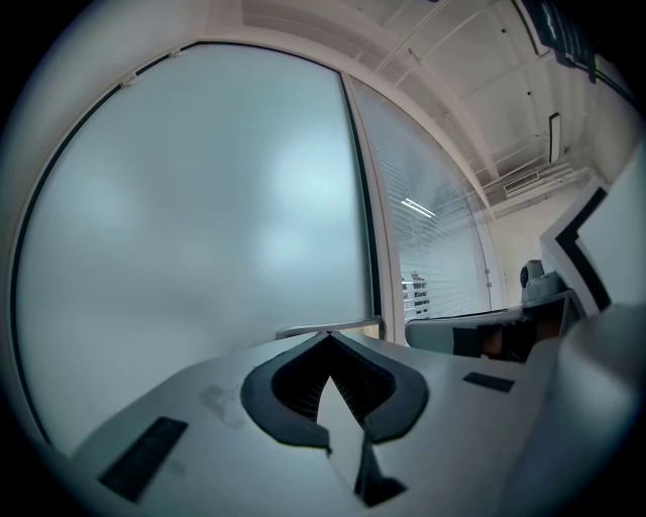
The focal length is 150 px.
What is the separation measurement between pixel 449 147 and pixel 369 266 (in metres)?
1.834

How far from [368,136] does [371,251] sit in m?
0.381

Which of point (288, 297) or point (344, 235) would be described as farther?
point (344, 235)

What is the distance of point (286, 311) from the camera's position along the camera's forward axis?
0.741 feet

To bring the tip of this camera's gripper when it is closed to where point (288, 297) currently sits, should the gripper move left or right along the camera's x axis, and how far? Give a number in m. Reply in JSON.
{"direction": "left", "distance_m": 0.067}

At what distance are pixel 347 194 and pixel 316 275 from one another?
7.95 inches

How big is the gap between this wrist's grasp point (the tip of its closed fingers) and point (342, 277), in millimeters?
175

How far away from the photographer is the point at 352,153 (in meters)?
0.383

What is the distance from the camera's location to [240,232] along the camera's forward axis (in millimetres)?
221

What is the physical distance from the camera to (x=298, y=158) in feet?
0.989

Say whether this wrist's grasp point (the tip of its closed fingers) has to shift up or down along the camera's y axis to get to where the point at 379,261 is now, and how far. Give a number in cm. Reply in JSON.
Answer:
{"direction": "up", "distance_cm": 4.6}

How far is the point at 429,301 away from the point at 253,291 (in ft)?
1.490

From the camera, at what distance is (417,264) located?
386mm

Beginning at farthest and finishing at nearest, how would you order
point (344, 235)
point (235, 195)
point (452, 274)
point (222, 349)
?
point (452, 274), point (344, 235), point (235, 195), point (222, 349)

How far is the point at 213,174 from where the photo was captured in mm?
215

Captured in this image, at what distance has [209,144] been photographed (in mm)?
218

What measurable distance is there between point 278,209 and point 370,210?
0.198 metres

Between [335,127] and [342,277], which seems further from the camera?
[335,127]

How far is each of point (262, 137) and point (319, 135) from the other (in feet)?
0.511

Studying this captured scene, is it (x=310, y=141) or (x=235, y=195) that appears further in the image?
(x=310, y=141)

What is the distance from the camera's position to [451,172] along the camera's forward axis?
895 mm

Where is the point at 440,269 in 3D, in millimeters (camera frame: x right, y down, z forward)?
(397, 41, 454)

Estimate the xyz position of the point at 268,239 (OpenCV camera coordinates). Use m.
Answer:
(-0.092, -0.028, 0.239)

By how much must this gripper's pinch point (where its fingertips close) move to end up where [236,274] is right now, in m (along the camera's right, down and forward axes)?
(-0.139, -0.028, 0.097)

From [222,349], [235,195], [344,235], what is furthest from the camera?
[344,235]

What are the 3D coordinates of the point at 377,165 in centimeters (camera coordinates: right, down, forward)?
(14.0, -25.1, 36.8)

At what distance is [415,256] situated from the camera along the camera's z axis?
38.8 cm
